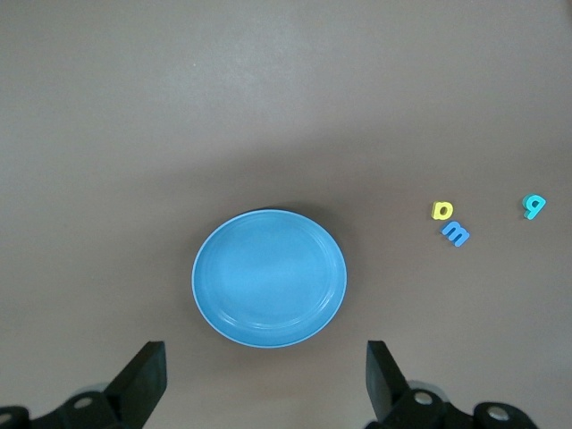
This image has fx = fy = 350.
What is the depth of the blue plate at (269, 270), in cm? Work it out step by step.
Physical size: about 19.7 cm
Edges: (192, 278), (346, 278)
Apparent size = 346 - 192 = 154 px
Depth = focal length * physical size / apparent size = 350 * 19.7 / 154 = 44.8 cm
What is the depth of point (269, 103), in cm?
40.2
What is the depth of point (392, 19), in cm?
38.4
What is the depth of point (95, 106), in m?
0.389
